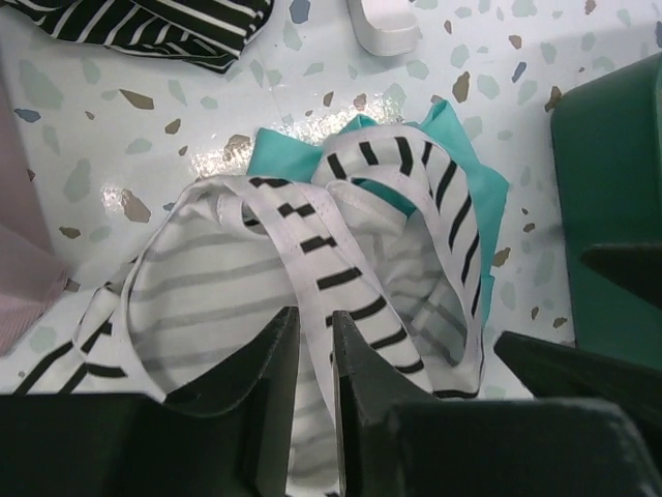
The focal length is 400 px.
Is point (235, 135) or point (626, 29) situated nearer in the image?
point (235, 135)

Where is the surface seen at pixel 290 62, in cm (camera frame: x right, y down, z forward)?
(-2.8, -11.2, 23.7)

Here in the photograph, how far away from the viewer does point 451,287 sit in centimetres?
22.8

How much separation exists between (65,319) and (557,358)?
243 millimetres

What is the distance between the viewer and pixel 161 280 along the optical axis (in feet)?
0.57

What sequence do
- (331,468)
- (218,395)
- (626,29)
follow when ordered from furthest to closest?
(626,29)
(331,468)
(218,395)

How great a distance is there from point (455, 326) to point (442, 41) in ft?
0.59

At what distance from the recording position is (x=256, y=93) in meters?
0.23

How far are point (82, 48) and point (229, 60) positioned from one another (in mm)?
76

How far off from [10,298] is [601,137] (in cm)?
33.1

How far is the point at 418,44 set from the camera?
255 millimetres

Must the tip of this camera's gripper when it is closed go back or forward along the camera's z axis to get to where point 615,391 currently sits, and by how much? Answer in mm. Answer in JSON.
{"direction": "back", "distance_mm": 25}

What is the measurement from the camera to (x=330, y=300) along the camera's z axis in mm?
180

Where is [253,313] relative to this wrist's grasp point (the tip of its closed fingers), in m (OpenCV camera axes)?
(-0.030, 0.004, 0.038)

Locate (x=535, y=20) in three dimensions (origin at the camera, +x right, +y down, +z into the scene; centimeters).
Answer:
(13.6, -16.0, 27.5)

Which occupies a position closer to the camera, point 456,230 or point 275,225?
point 275,225

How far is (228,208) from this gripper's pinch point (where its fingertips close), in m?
0.06

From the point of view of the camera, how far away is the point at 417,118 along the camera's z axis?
0.856ft

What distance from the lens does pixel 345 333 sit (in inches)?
4.44

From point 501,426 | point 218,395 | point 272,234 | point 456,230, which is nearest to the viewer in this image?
point 501,426

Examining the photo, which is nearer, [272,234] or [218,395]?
[218,395]

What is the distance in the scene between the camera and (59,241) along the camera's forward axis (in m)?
0.22

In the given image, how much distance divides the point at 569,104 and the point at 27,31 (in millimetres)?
319

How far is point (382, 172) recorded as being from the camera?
18.5 cm

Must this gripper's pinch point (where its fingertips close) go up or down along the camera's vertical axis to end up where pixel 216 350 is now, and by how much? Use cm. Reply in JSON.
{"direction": "down", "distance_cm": 2.1}

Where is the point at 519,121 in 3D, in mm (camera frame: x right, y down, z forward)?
(128, -91, 280)

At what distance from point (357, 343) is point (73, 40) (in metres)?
0.20
